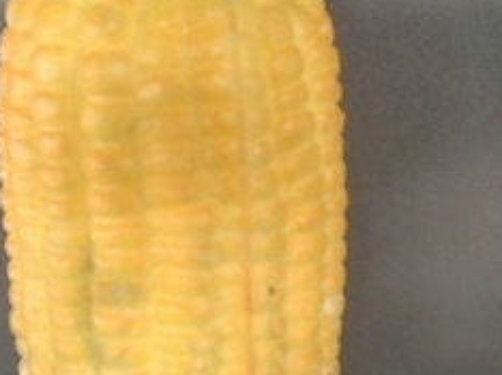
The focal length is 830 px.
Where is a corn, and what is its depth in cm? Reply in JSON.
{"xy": [170, 116], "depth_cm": 11.0}
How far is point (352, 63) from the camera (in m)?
0.146
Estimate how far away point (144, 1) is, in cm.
11.2
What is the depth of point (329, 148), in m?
0.121
